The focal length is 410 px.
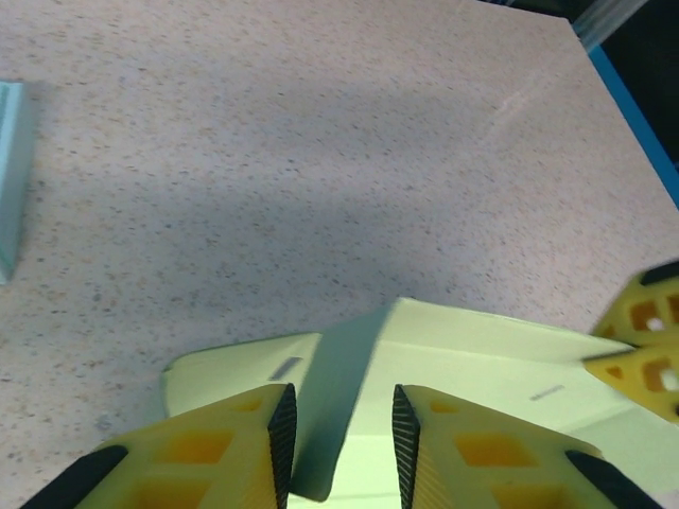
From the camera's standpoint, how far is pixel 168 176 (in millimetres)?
290

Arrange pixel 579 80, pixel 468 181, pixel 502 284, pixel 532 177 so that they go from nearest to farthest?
pixel 502 284 < pixel 468 181 < pixel 532 177 < pixel 579 80

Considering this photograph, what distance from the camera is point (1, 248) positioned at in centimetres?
21.3

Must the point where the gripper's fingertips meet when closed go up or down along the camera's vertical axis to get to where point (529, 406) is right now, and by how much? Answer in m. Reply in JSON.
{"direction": "down", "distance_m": 0.038}

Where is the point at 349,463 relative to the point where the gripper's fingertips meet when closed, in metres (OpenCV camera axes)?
(0.005, 0.090, 0.151)

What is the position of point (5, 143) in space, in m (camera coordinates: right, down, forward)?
(-0.179, -0.059, 0.219)

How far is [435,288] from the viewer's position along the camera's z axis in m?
0.335

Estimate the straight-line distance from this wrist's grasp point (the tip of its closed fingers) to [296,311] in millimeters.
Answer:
195

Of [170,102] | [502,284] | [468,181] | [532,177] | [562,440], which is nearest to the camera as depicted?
[562,440]

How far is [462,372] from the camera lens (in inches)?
6.29

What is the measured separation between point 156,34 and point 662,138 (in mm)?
667

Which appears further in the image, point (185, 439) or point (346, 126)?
point (346, 126)

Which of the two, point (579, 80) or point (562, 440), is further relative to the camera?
point (579, 80)

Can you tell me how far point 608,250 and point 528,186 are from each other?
11.1 cm

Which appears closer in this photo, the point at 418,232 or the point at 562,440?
the point at 562,440

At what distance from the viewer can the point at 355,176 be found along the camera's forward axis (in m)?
0.352

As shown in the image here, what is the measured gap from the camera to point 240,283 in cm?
27.9

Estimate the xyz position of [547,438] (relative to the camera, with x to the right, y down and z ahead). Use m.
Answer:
(0.033, 0.030, 0.065)

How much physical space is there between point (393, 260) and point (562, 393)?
166 millimetres

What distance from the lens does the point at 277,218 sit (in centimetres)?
30.8

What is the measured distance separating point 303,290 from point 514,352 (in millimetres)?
170

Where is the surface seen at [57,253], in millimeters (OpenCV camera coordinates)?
(-169, 0, 245)

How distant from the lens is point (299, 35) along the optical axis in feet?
1.301

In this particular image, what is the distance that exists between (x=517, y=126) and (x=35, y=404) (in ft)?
1.615

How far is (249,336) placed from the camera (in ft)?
0.876

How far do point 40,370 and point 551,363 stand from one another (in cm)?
25.2

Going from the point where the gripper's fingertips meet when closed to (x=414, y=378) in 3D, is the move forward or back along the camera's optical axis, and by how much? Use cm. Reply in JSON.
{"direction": "forward", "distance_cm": 6.6}
